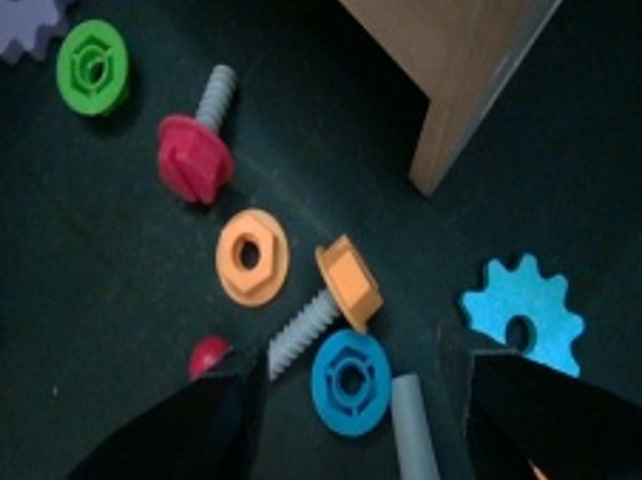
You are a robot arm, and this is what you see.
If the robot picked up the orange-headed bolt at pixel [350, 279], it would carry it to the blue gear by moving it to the right in the frame.
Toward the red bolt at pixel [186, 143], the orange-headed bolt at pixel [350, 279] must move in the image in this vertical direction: up.
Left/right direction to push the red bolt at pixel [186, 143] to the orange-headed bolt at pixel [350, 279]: right.
